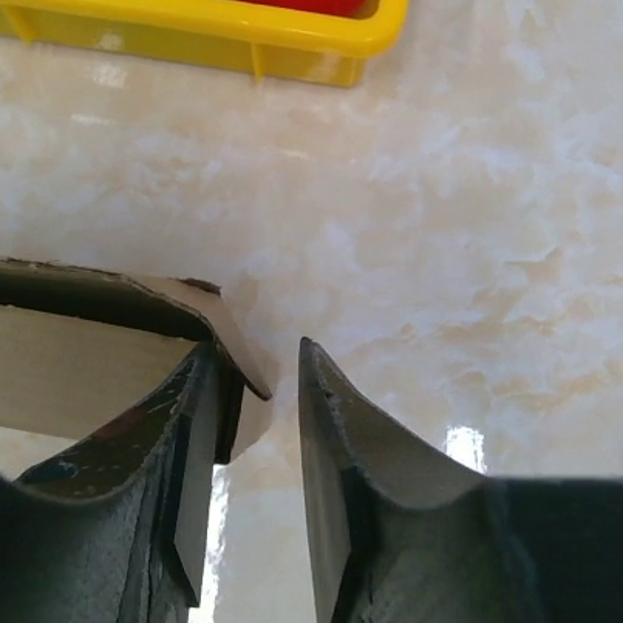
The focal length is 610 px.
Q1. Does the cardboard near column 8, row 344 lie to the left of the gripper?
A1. Yes

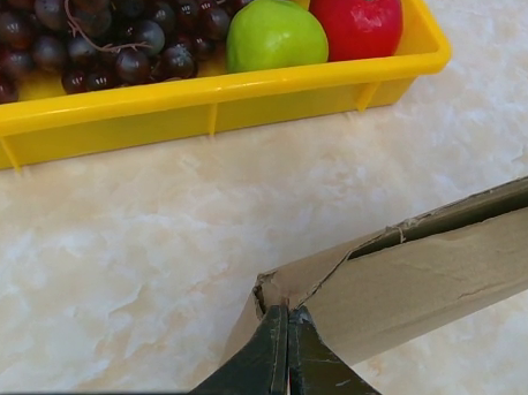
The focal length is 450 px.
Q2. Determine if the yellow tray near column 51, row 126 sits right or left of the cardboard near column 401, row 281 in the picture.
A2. Left

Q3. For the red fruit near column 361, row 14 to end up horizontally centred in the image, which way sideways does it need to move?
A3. Left

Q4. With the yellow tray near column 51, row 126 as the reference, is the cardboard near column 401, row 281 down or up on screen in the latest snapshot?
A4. Down

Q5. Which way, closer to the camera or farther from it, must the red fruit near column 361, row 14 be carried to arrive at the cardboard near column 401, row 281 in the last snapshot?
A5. Closer

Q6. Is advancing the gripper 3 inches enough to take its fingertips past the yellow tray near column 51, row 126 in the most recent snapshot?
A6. No

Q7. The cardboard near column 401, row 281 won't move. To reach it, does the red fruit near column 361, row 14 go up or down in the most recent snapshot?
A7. Down

